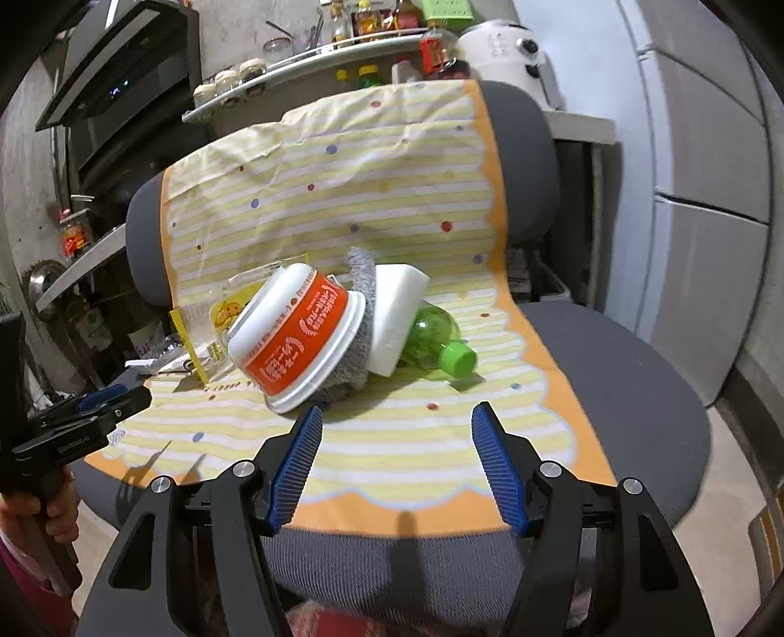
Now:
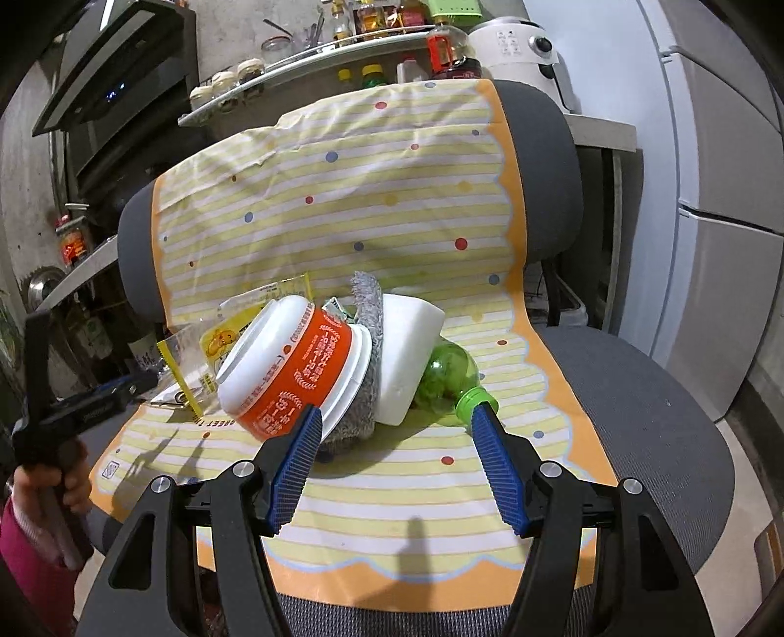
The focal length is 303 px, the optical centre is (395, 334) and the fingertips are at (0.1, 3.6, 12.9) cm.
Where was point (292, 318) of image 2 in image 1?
[298, 278]
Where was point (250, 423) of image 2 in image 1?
[257, 370]
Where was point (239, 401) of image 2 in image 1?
[250, 346]
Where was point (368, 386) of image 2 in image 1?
[362, 338]
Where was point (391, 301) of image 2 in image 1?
[383, 269]
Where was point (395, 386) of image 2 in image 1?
[385, 339]
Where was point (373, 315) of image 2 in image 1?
[366, 281]
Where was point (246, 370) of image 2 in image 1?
[255, 322]
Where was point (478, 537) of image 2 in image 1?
[460, 469]
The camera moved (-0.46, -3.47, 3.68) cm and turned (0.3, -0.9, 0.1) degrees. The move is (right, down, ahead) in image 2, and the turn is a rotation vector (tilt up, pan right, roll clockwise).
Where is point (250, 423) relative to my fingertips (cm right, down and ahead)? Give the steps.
Same point in image 1: (257, 370)
Lens distortion: too large to triangulate
Estimated depth ≈ 19.8 cm
Right of the camera ≈ -10.6 cm
Down from the camera ≈ 6.6 cm
Offset = (right, down, depth) − fingertips = (-10.6, 6.6, 19.8) − (0.1, 3.6, 12.9) = (-10.7, 3.0, 6.9) cm
Would closing now pinch that exact spot? no
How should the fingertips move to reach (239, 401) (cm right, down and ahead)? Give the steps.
Same point in image 1: (250, 346)
Lens distortion: too large to triangulate
Estimated depth ≈ 18.9 cm
Right of the camera ≈ -10.9 cm
Down from the camera ≈ 4.7 cm
Offset = (right, down, depth) − fingertips = (-10.9, 4.7, 18.9) − (0.1, 3.6, 12.9) = (-11.0, 1.1, 6.0) cm
Would closing now pinch that exact spot? no
